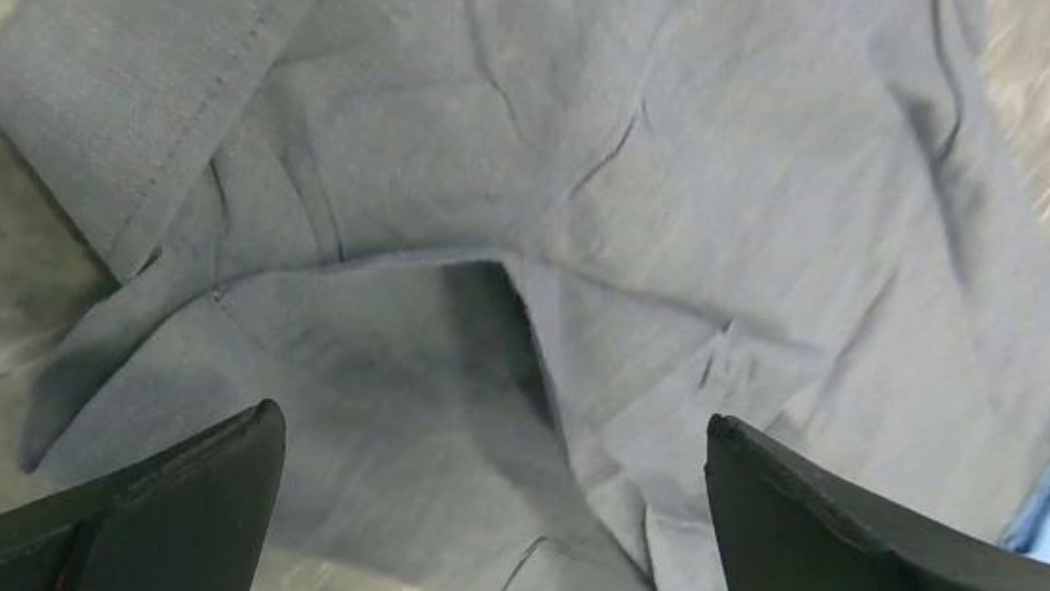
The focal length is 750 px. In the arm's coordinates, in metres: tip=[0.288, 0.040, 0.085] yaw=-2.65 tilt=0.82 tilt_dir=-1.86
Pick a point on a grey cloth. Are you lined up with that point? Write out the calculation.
Grey cloth: at (391, 142)
Where the gripper would land if lowered straight down: (355, 341)
Error right in the image ≈ 0.012 m
Error up in the image ≈ 0.052 m
Image right, in the arm's axes = (cos(yaw), sin(yaw)) = (cos(-2.65), sin(-2.65)) = (-0.882, -0.472)
Image up, in the arm's axes = (-sin(yaw), cos(yaw)) = (0.472, -0.882)
Move = error right × image right + error up × image up = 0.012 × (-0.882, -0.472) + 0.052 × (0.472, -0.882) = (0.014, -0.052) m
Target = tip + move = (0.288, 0.040) + (0.014, -0.052) = (0.302, -0.012) m
Length of the move = √(0.014² + (-0.052)²) = 0.054 m
Lined up (within 0.02 m)? 0.054 ≥ 0.02, so no
